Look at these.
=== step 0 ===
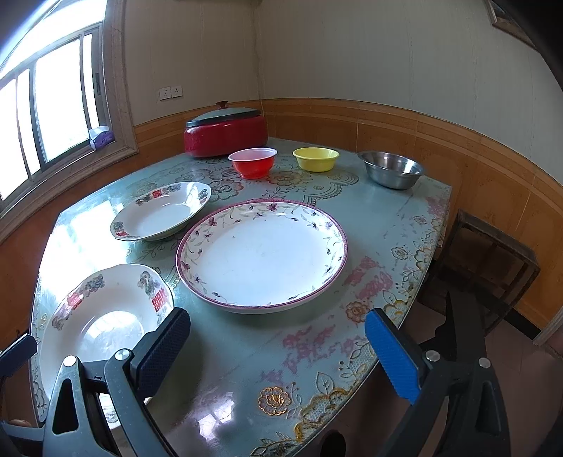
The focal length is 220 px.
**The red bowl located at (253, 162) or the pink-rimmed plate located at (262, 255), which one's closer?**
the pink-rimmed plate

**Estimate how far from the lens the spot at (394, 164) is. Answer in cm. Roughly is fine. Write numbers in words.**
forty-seven centimetres

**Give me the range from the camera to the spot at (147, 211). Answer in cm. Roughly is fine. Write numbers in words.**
thirty-eight centimetres

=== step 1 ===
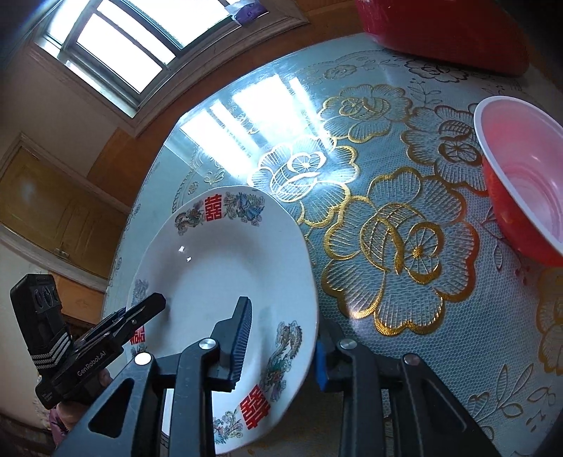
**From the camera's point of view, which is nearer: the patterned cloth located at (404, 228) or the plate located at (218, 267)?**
the patterned cloth

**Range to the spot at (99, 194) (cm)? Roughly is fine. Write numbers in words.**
one hundred seventy-eight centimetres

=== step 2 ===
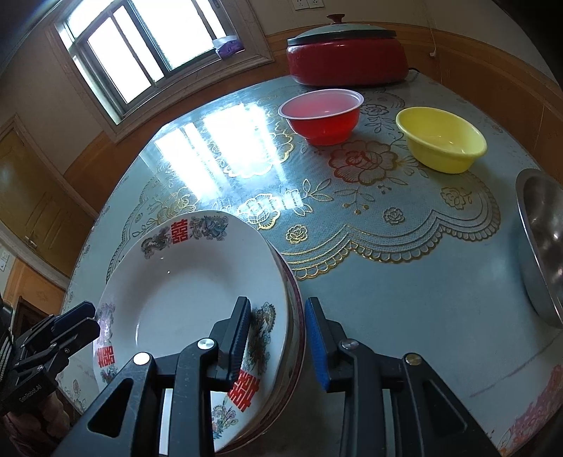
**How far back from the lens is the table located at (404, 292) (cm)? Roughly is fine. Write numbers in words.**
fourteen centimetres

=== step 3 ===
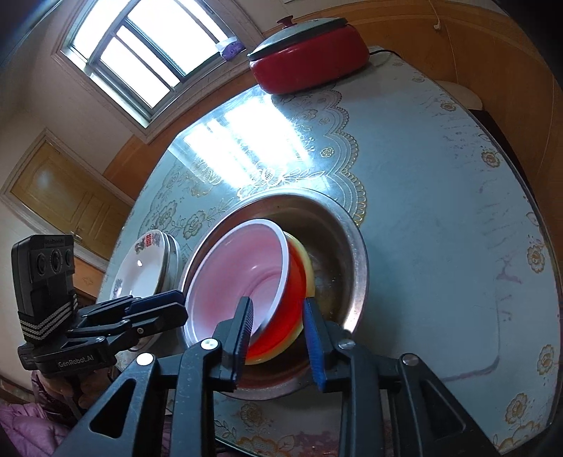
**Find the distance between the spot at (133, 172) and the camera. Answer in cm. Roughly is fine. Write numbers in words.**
one hundred ninety-eight centimetres

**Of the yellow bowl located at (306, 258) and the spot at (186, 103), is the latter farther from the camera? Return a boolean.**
true

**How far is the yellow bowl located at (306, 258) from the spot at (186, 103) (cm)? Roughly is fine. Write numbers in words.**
one hundred seventy-three centimetres

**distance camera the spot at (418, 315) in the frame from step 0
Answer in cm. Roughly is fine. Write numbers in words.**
one hundred five centimetres

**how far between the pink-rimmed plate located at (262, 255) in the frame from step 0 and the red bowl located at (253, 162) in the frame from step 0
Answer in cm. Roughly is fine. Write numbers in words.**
twenty-seven centimetres

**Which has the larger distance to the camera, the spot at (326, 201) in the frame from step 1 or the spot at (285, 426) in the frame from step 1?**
the spot at (326, 201) in the frame from step 1

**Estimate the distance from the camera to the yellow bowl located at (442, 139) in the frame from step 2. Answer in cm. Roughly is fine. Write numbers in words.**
twenty centimetres

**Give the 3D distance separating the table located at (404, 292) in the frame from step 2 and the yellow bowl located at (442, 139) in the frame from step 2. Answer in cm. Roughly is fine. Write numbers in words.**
twenty-three centimetres

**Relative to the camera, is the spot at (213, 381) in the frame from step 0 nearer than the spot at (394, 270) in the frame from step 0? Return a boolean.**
true

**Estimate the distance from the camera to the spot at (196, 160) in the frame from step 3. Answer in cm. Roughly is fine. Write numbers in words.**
fifty-two centimetres

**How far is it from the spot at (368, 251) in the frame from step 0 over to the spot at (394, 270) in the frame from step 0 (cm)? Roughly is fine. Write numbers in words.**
five centimetres

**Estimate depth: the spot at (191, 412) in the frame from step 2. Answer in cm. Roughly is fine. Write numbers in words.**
four centimetres

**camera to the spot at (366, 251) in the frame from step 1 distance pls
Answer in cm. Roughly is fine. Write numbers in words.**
thirteen centimetres

